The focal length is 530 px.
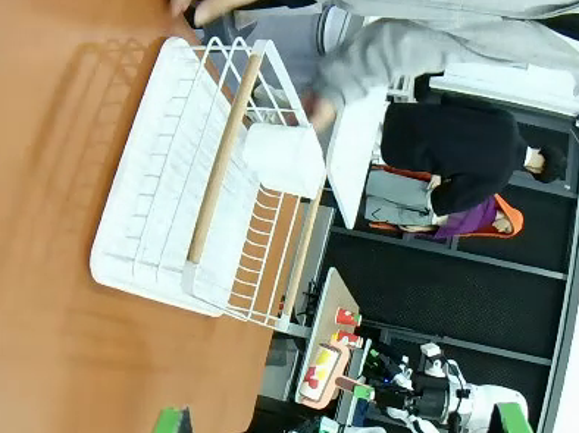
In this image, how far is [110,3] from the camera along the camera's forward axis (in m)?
0.512

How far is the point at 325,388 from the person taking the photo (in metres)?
0.967

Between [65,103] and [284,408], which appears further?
[284,408]

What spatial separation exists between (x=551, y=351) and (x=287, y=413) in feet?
9.644

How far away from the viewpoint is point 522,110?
4.643 meters

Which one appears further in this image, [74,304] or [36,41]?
[74,304]

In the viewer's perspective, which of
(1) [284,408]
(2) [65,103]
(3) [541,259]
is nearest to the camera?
(2) [65,103]

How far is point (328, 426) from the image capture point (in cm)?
244.5

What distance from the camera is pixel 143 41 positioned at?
0.585 metres

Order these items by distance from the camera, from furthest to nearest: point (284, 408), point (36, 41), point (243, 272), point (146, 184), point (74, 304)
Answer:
point (284, 408) > point (243, 272) > point (146, 184) > point (74, 304) > point (36, 41)

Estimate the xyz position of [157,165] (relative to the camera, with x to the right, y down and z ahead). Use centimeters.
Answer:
(-16.9, -6.8, 67.0)

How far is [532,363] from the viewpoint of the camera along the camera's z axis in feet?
13.070

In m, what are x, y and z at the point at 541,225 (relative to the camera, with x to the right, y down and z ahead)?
(2.194, 0.044, 4.302)

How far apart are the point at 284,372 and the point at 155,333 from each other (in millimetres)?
1958

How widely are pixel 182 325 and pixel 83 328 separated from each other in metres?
0.269

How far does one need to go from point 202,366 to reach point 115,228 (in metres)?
0.409

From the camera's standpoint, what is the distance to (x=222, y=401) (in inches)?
41.39

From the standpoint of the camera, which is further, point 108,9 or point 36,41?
point 108,9

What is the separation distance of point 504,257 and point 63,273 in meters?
4.319

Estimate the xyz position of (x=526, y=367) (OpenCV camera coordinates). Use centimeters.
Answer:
(196.5, 123.6, 398.6)

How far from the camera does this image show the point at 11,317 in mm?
454

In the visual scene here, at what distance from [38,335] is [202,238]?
237 mm

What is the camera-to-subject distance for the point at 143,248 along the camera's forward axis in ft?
2.193
